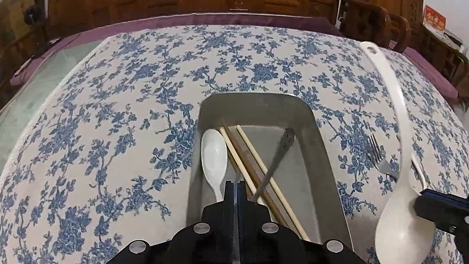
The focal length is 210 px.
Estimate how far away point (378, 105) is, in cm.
32.0
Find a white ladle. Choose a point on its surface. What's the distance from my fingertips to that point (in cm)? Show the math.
Where the fingertips would meet: at (235, 189), depth ≈ 13.1 cm
White ladle: at (214, 156), depth ≈ 22.0 cm
Forward = object depth - fingertip depth = 22.0 - 13.1 = 8.9 cm
Right of the fingertips ≈ -2.2 cm
Down from the fingertips ≈ -1.3 cm
Total distance = sqrt(forward^2 + right^2 + down^2) = sqrt(8.9^2 + (-2.2)^2 + (-1.3)^2) = 9.3 cm
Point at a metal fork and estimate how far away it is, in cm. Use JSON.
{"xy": [380, 162], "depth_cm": 23.2}
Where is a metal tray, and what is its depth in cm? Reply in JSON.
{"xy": [303, 176], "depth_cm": 22.2}
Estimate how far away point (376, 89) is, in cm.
35.6
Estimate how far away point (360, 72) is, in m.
0.40
